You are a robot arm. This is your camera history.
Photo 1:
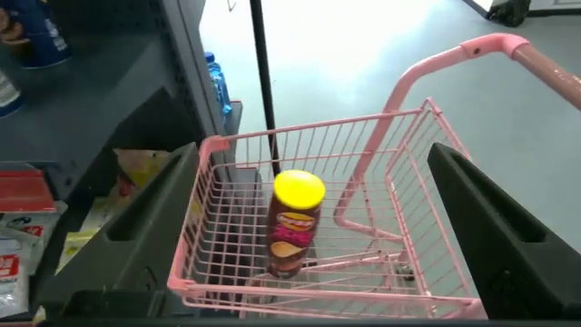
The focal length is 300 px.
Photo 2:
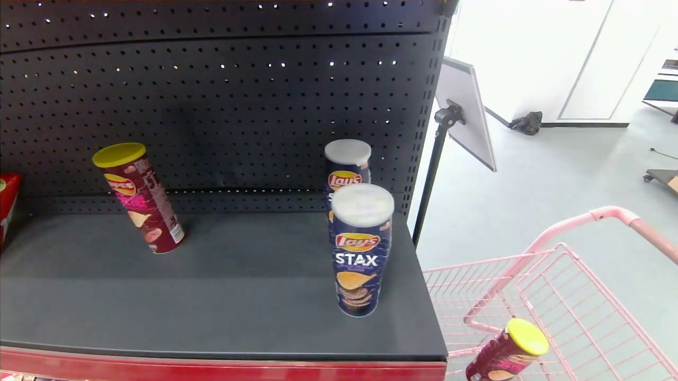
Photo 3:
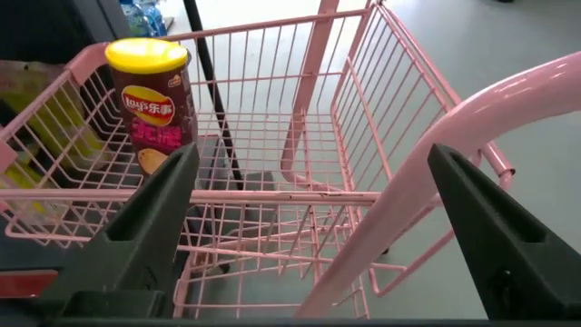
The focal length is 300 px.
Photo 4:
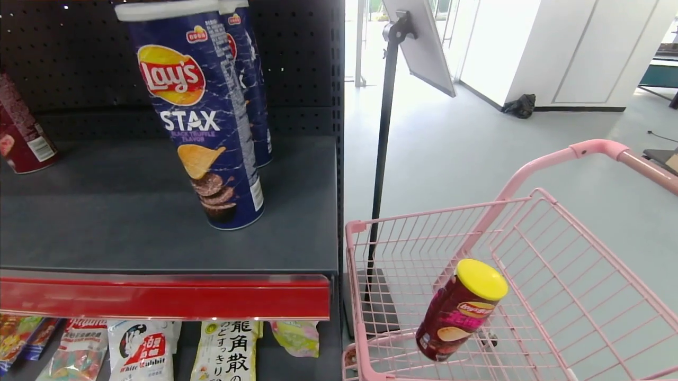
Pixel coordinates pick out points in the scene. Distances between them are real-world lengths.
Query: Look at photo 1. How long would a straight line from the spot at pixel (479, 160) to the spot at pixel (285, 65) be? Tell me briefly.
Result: Approximately 132.9 centimeters.
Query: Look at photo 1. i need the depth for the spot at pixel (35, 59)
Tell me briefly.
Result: About 40.2 centimeters.
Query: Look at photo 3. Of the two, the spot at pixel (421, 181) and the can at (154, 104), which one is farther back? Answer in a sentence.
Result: The can at (154, 104) is further.
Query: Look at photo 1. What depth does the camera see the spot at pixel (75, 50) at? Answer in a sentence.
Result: The spot at pixel (75, 50) sits about 42.8 centimeters away.
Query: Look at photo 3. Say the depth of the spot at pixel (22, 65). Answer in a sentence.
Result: It's roughly 40.3 centimeters from the lens.
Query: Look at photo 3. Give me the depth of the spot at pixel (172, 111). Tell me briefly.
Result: 25.2 centimeters, roughly.
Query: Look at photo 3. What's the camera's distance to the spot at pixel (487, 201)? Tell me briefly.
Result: 9.3 centimeters.
